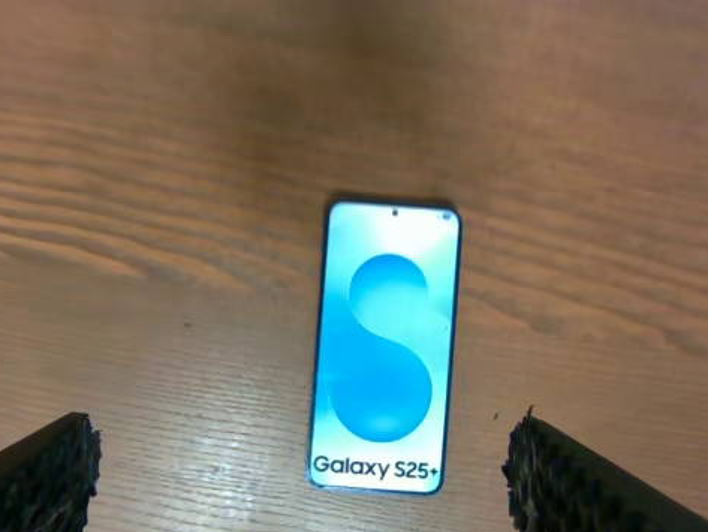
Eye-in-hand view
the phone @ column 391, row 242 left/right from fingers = Right 47 mm.
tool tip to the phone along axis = 179 mm.
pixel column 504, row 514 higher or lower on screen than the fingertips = Lower.
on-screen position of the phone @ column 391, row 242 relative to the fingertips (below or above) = Above.
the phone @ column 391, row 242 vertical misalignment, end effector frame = Down 33 mm.
